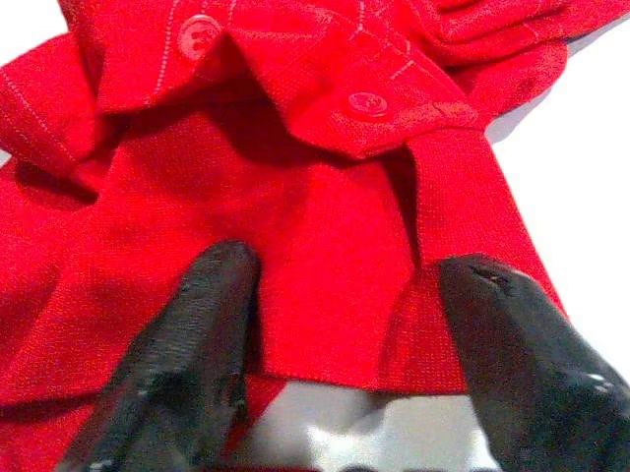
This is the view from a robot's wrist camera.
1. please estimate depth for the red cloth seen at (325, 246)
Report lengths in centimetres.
~9.8 centimetres
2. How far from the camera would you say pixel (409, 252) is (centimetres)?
~10.8 centimetres
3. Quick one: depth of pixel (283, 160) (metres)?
~0.109 metres
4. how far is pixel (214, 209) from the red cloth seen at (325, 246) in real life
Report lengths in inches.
~1.3 inches
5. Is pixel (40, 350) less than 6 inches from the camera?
yes
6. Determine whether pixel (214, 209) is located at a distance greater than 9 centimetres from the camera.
yes
